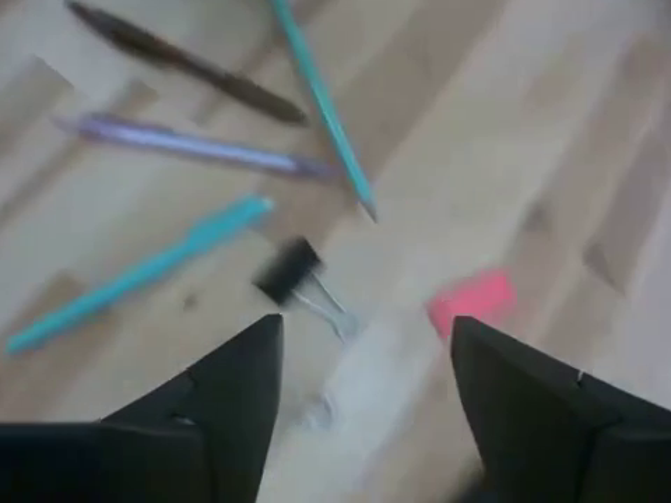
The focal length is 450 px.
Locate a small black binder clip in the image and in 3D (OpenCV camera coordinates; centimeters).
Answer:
[291,273], at (-2.3, 1.1, 23.8)

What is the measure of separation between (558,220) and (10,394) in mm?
312

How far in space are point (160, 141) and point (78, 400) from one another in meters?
0.132

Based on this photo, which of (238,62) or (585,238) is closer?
(238,62)

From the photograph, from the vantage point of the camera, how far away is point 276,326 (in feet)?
0.326

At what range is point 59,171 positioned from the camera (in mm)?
220

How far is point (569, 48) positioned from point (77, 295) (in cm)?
35.4

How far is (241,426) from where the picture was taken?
0.071 metres

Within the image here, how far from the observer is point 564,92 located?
0.314m

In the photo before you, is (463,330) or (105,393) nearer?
(463,330)

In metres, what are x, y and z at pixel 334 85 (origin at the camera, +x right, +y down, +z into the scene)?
(-0.001, -0.099, 0.270)

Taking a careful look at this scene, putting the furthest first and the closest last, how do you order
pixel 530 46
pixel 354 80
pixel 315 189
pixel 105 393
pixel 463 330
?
pixel 530 46
pixel 354 80
pixel 315 189
pixel 105 393
pixel 463 330

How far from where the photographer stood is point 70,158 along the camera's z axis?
223 mm

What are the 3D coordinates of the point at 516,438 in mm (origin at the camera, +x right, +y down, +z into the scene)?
(31, 32, 77)

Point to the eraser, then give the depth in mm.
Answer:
(469, 299), 256 mm

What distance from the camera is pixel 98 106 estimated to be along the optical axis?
0.232 meters

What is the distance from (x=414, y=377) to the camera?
9.55 inches

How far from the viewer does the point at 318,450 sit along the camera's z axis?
0.222 metres

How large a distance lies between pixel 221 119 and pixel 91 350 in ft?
0.444
